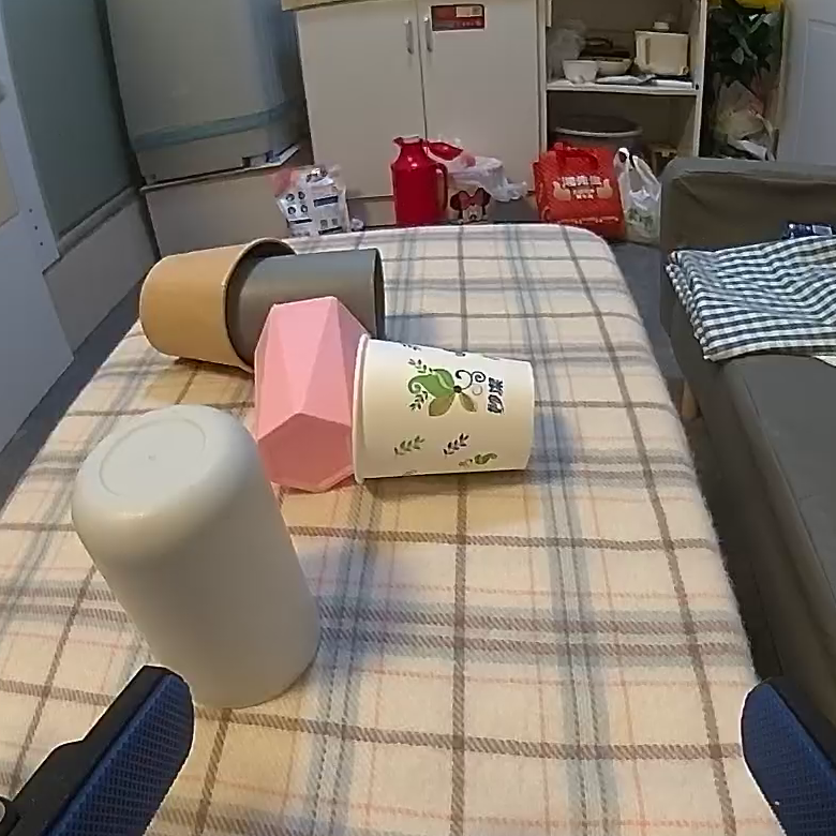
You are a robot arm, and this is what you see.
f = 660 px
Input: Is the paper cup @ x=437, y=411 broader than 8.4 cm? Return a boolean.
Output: False
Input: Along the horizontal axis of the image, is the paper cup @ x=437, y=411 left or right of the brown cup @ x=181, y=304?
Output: Right
